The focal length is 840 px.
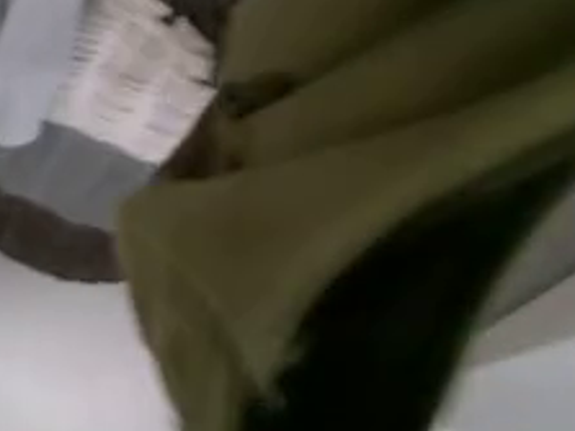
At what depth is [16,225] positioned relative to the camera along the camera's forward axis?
73.7cm

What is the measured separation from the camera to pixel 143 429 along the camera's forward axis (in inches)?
32.68

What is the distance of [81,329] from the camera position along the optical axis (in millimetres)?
832

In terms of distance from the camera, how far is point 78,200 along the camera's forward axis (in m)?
0.66

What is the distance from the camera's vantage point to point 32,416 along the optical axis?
2.563ft

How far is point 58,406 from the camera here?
2.615ft

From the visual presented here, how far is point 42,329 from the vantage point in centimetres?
81.3

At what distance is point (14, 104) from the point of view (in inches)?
18.47
